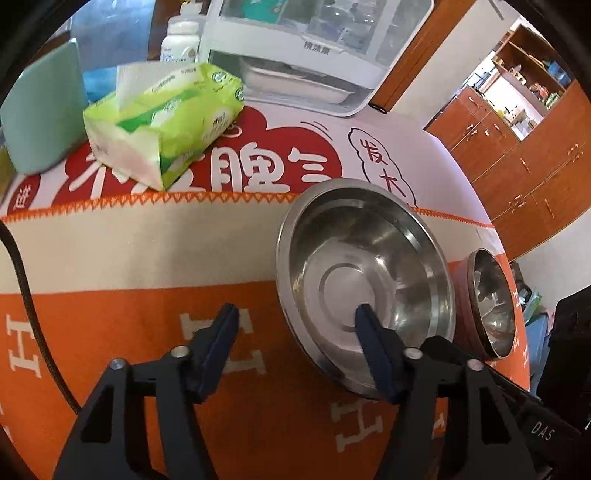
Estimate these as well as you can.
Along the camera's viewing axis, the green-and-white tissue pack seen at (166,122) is 119 mm out.
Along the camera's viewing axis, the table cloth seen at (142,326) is 111 mm out.
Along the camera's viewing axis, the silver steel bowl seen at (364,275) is 186 mm out.
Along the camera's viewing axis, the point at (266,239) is 169 mm out.
